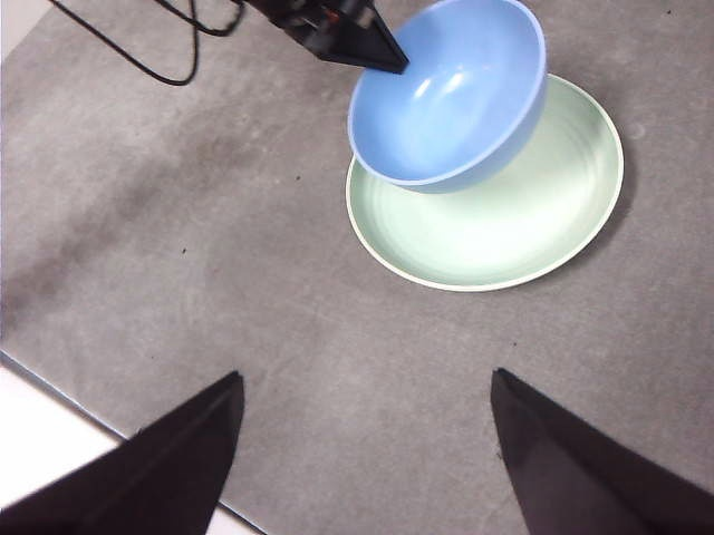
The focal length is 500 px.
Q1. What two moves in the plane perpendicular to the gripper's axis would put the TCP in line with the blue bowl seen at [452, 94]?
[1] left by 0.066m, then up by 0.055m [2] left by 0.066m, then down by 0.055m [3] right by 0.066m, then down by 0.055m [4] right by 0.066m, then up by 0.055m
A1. [4]

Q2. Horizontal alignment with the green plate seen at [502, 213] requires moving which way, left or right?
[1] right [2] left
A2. [1]

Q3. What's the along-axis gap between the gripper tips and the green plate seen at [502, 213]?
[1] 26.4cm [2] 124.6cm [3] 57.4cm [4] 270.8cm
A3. [1]

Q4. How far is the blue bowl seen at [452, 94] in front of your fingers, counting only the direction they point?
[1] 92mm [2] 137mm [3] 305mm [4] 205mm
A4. [3]

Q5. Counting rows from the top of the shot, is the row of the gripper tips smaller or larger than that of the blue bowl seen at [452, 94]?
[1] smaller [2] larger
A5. [2]

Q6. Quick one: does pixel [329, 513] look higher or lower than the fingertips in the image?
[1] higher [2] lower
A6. [2]

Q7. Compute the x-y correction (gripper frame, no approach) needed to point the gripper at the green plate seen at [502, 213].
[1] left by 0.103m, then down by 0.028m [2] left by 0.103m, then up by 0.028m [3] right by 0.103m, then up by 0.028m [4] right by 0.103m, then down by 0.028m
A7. [4]

